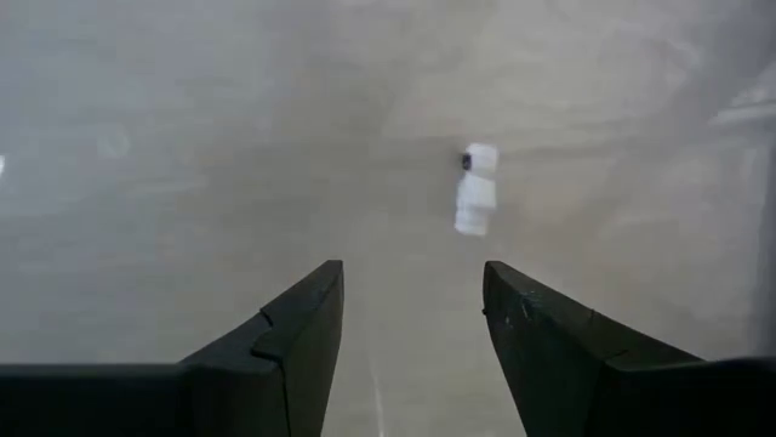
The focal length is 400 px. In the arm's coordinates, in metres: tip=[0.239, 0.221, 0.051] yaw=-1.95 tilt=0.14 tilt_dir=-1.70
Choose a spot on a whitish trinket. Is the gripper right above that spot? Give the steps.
Whitish trinket: pixel (477, 203)
Where the gripper would land: (393, 220)
Offset right in the picture ≈ 0.035 m
Offset up in the picture ≈ 0.006 m
Picture right, in the arm's axes = (cos(yaw), sin(yaw)) = (cos(-1.95), sin(-1.95)) = (-0.370, -0.929)
Picture up, in the arm's axes = (-sin(yaw), cos(yaw)) = (0.929, -0.370)
Move = offset right × picture right + offset up × picture up = 0.035 × (-0.370, -0.929) + 0.006 × (0.929, -0.370) = (-0.007, -0.035) m
New position = tip + move = (0.239, 0.221) + (-0.007, -0.035) = (0.232, 0.186) m
Length of the move = √((-0.007)² + (-0.035)²) = 0.036 m
Lined up (within 0.02 m)? 0.036 ≥ 0.02, so no
